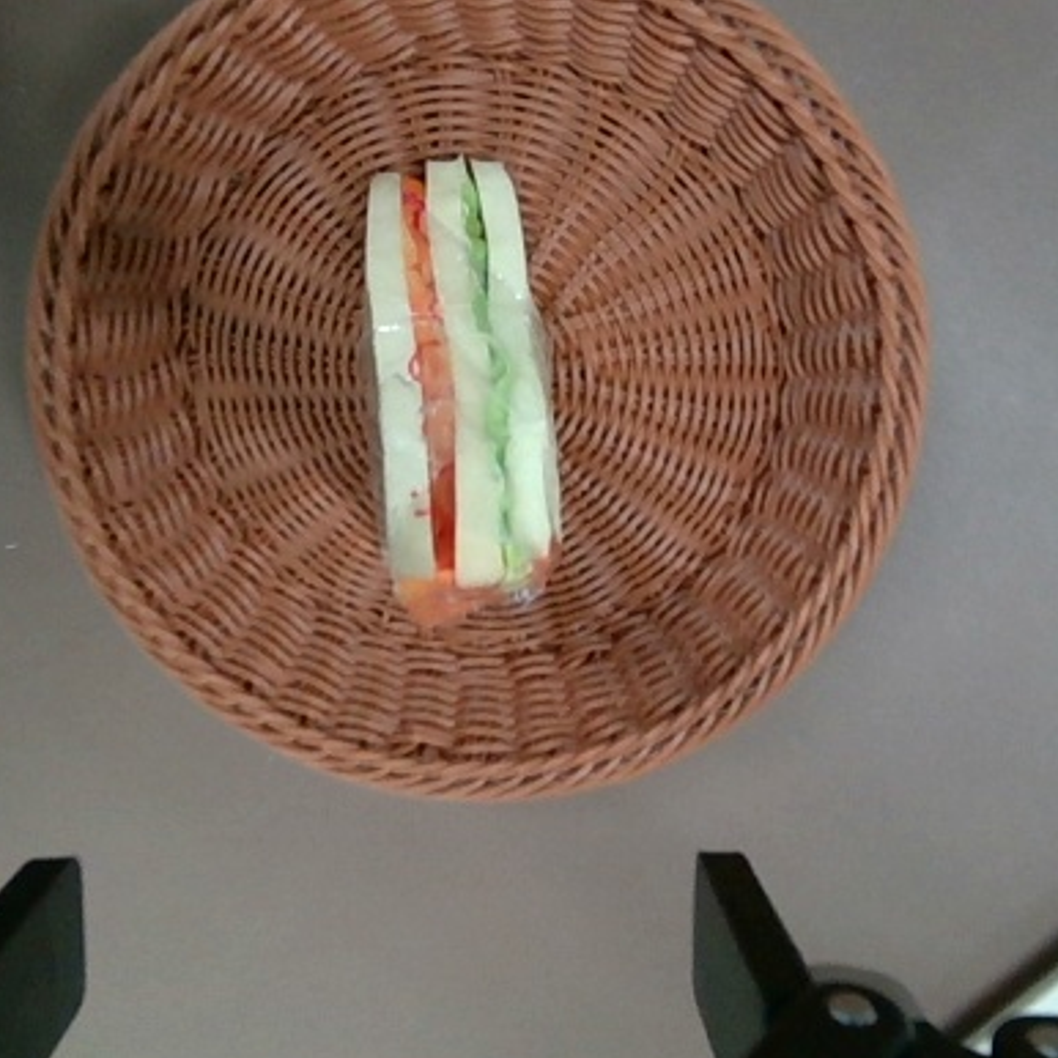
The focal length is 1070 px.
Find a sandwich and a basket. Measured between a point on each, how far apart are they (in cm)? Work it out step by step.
Sandwich: at (459, 407), depth: about 29.8 cm
Basket: at (749, 190), depth: about 36.3 cm
Difference in the image plane: about 12.1 cm
Depth difference = 36.3 - 29.8 = 6.5 cm
Distance = sqrt(difference in the image plane^2 + depth difference^2) = sqrt(12.1^2 + 6.5^2) = 13.7 cm
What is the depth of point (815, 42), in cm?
36.9
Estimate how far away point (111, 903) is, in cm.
45.8
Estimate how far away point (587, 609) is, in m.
0.405
